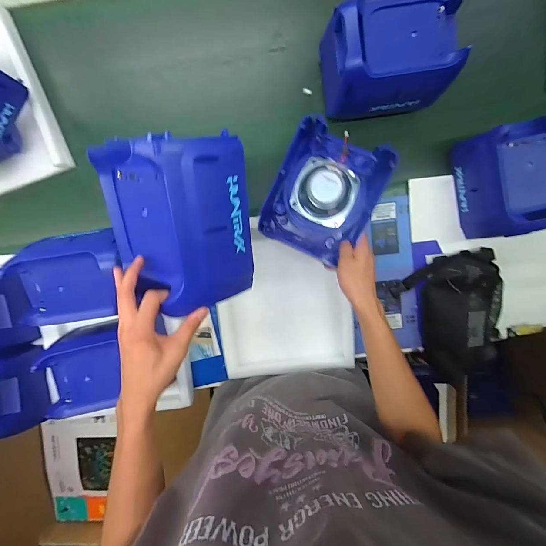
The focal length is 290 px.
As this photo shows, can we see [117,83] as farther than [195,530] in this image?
Yes

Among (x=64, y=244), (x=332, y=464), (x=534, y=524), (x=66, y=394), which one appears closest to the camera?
(x=534, y=524)

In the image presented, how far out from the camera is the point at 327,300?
0.644 m

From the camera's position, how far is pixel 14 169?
0.627 metres

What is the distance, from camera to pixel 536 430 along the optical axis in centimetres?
108.2

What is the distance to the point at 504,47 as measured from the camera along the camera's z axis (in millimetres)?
688

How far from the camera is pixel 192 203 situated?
32.2 centimetres

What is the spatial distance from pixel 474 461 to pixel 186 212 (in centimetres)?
42.8

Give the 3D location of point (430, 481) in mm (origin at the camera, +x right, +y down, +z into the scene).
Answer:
(174, 228, 324)

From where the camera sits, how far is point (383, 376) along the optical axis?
1.464ft

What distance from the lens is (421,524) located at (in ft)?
0.833

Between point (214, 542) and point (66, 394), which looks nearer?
point (214, 542)

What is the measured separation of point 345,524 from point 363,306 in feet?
0.901

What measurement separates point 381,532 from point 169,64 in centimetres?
83.7

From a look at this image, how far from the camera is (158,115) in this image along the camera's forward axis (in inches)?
25.69

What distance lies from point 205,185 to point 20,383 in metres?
0.617

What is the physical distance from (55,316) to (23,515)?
0.897 metres

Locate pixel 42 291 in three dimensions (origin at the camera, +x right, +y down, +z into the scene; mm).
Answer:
(-434, 33, 546)

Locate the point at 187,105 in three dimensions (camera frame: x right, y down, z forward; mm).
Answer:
(-197, -391, 646)

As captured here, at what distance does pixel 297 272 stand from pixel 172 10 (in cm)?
63.1

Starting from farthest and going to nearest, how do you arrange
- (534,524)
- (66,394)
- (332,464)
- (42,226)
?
1. (42,226)
2. (66,394)
3. (332,464)
4. (534,524)

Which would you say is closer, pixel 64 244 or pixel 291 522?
pixel 291 522

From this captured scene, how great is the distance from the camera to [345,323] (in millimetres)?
638
